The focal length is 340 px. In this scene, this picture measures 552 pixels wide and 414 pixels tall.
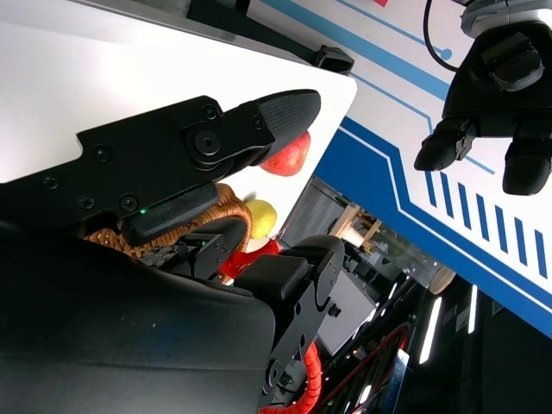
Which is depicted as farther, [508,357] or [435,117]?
[508,357]

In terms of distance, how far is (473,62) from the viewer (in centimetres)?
29.7

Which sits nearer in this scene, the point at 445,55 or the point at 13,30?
the point at 13,30

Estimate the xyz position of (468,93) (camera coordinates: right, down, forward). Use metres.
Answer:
(0.168, -0.102, 0.297)

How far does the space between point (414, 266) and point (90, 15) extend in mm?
1716

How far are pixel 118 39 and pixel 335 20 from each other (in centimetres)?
106.8

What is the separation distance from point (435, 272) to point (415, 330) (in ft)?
12.75

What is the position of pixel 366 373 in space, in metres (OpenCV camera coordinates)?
(1.370, 2.553, 5.274)

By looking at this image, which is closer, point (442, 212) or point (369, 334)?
point (442, 212)

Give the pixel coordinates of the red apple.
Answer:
[289, 157]

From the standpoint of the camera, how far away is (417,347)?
474.7cm

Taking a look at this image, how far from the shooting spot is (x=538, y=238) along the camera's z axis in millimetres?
1022

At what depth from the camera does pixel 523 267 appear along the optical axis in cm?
106.2

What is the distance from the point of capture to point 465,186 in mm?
1083

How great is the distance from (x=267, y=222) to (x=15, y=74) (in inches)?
17.82

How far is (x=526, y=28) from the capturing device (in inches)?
10.66

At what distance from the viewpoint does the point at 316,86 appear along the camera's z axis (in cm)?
49.4

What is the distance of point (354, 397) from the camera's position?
5121mm
